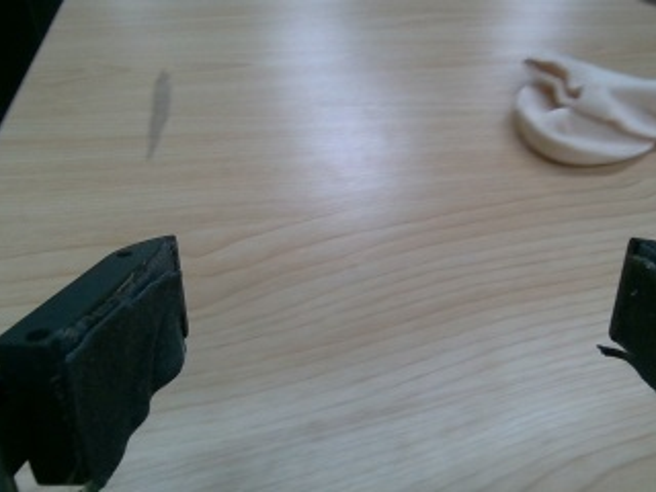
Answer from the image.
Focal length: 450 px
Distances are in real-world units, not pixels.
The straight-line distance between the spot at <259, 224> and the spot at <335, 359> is 0.069 m.
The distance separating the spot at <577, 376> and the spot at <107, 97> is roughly 0.260 m.
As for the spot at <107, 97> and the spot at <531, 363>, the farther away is the spot at <107, 97>.
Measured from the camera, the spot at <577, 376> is 0.143 m away.
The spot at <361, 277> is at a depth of 0.168 m.
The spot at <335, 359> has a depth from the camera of 0.145 m.
